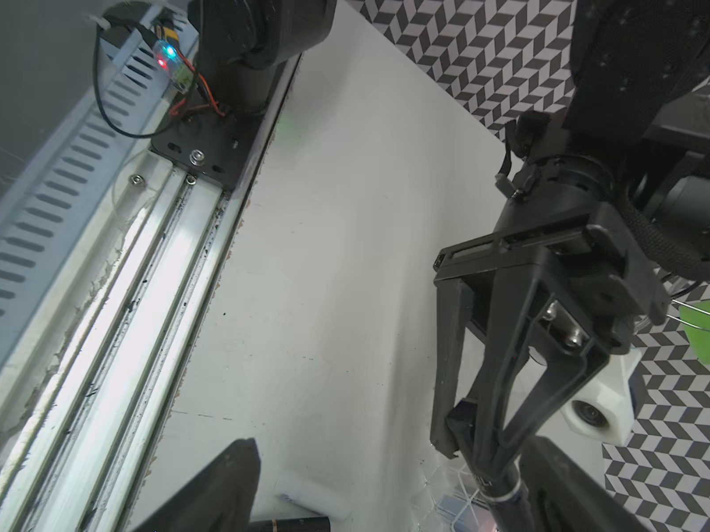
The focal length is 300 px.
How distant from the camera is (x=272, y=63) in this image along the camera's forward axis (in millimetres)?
243

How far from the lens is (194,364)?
0.829ft

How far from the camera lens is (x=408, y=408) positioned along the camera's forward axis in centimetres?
34.5

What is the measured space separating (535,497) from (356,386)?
0.250m

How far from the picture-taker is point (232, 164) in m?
0.302

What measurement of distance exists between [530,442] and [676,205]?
0.505 feet

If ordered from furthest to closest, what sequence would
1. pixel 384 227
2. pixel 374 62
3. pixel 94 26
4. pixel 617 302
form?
1. pixel 374 62
2. pixel 384 227
3. pixel 94 26
4. pixel 617 302

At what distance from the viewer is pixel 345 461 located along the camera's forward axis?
292 mm

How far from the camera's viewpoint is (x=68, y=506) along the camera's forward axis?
0.198 m

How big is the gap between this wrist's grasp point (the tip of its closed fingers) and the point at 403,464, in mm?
280

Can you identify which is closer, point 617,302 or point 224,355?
point 617,302

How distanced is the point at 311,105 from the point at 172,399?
0.341 metres

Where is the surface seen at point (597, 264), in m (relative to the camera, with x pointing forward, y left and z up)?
(0.116, -0.100, 0.001)

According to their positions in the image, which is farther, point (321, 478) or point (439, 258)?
point (321, 478)

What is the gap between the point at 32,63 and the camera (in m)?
0.252

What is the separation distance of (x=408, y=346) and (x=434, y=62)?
46.1 cm

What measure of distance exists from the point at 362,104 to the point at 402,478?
46.3 centimetres

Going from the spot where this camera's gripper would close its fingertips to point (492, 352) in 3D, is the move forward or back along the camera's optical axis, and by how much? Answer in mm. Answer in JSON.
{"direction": "forward", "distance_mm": 30}

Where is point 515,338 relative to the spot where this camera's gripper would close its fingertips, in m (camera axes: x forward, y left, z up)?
(0.024, -0.054, 0.027)

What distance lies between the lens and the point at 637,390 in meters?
0.166

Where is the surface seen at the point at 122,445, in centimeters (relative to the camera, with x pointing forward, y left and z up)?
(21.8, 16.6, -12.0)

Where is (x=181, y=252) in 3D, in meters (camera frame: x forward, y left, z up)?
(0.269, 0.150, 0.010)

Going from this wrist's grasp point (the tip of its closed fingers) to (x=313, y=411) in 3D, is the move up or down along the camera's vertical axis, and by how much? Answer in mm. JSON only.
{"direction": "down", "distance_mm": 79}

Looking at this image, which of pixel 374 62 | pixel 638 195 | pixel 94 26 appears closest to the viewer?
pixel 638 195

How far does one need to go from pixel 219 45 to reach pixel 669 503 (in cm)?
81.9

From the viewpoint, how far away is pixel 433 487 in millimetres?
319

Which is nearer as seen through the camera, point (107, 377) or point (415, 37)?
point (107, 377)
